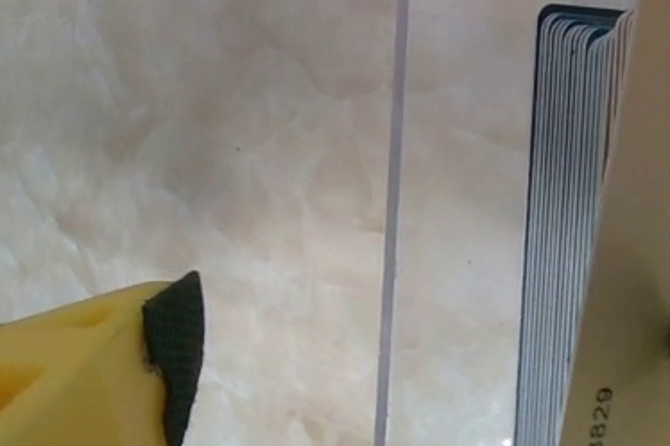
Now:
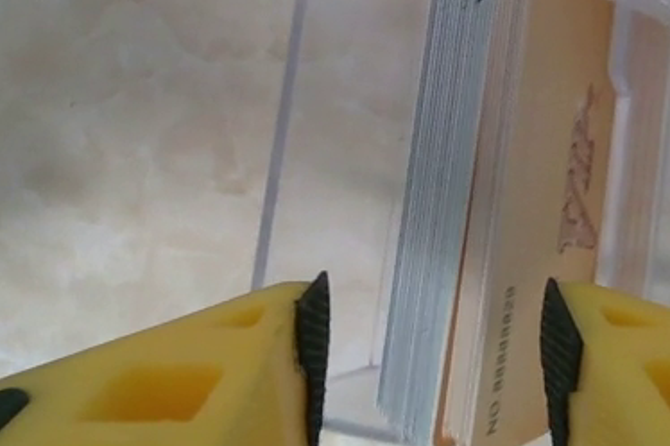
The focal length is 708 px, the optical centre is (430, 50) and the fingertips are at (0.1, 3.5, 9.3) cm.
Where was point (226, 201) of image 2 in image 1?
[369, 238]
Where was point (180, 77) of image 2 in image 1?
[318, 118]
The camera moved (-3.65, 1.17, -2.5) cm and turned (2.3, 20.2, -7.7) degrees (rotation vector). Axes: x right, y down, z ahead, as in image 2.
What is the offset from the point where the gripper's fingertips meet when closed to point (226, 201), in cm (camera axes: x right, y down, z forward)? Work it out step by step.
Match in image 1: (369, 238)
Lens distortion: small
With the camera's turn undone = (369, 238) rotated by (-2.3, -20.2, 7.7) degrees = (65, 262)
Shift in x = 65 - 226 = -161 px
Pixels from centre = 65 - 430 = -365 px
Depth = (focal length × move right - pixels from centre × move ahead) / shift = (708 × (-3.65) - (-365) × (-2.5)) / (-161) = (-2584.2 - 912.5) / (-161) = -3496.7 / (-161) = 21.7 cm
Right of the camera = (x - centre x) × depth / focal length = (226 - 430) × 21.7 / 708 = -6.3 cm
Down from the camera = (y - centre y) × depth / focal length = (201 - 50) × 21.7 / 708 = 4.6 cm
From the fingertips = (right, down, depth) - fingertips = (-6.3, 4.6, 21.7) - (0.1, 3.5, 9.3) = (-6.4, 1.1, 12.4) cm
Is that point where the fingertips would close? no
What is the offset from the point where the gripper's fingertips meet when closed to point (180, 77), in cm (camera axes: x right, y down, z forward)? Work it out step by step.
Match in image 1: (318, 118)
Lens distortion: small
With the camera's turn undone = (318, 118) rotated by (-2.3, -20.2, 7.7) degrees = (22, 122)
Shift in x = 22 - 180 = -158 px
Pixels from centre = 22 - 430 = -408 px
Depth = (focal length × move right - pixels from centre × move ahead) / shift = (708 × (-3.65) - (-408) × (-2.5)) / (-158) = (-2584.2 - 1020) / (-158) = -3604.2 / (-158) = 22.8 cm
Right of the camera = (x - centre x) × depth / focal length = (180 - 430) × 22.8 / 708 = -8.1 cm
Down from the camera = (y - centre y) × depth / focal length = (77 - 50) × 22.8 / 708 = 0.9 cm
From the fingertips = (right, down, depth) - fingertips = (-8.1, 0.9, 22.8) - (0.1, 3.5, 9.3) = (-8.2, -2.6, 13.5) cm
Is that point where the fingertips would close? no
